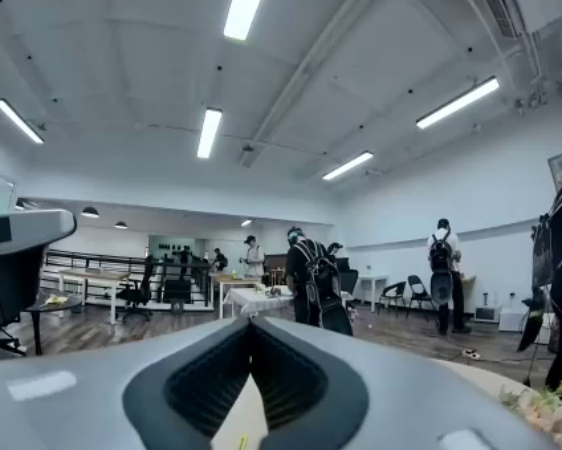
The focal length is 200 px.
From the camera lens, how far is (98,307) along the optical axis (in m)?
2.69

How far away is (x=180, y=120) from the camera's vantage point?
317.7 centimetres

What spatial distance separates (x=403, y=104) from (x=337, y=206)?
11.688ft

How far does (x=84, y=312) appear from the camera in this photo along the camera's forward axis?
7.392ft

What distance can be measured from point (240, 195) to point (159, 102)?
2.64m

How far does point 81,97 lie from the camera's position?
2011 millimetres

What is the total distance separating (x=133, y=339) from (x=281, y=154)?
437.8 centimetres

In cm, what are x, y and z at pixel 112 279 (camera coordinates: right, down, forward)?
(-247.1, 84.6, 229.6)

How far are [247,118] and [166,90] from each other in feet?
4.88

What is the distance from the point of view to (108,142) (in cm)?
318.6

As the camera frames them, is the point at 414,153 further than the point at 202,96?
Yes

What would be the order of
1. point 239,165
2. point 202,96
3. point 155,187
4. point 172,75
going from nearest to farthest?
point 172,75, point 202,96, point 155,187, point 239,165

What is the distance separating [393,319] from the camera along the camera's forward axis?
3.58 meters

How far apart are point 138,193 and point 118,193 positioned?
0.43 m

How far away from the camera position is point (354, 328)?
321.4 centimetres

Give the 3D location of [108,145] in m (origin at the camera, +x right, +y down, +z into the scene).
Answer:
(-3.712, -1.738, 3.188)

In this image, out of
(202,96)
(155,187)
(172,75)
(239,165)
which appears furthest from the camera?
(239,165)

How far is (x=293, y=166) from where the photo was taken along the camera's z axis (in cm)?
491.8

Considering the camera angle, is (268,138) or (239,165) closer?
(268,138)

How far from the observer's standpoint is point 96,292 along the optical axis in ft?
9.76

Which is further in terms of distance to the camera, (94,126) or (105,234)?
(105,234)

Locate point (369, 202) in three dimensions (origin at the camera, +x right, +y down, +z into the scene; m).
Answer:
(2.293, -0.567, 5.054)

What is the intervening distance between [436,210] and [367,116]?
2262mm
